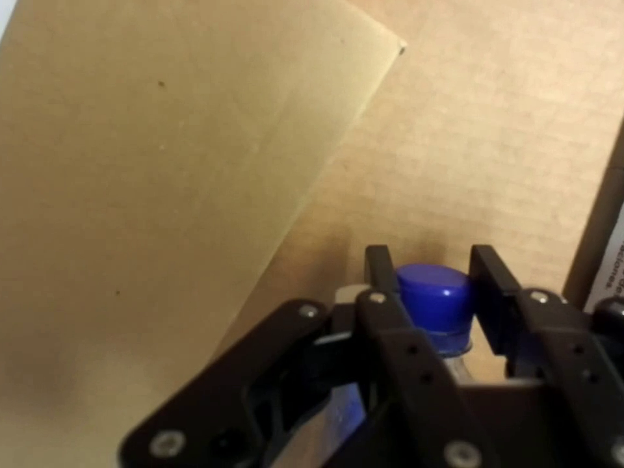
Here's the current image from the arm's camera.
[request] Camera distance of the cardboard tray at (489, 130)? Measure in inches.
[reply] 7.0
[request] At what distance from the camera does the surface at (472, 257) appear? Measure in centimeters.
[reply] 16.7
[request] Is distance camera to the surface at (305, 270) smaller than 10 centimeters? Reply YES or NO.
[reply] NO
